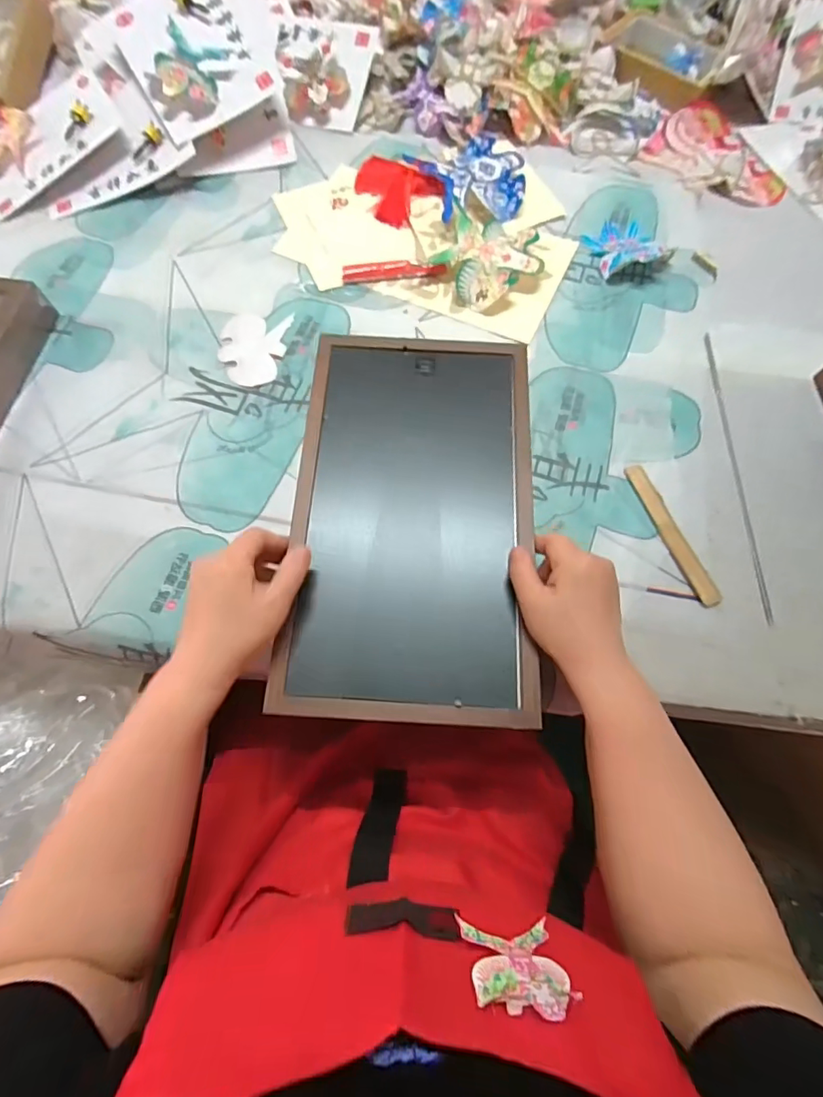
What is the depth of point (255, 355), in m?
0.519
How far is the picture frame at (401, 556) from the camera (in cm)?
41.2
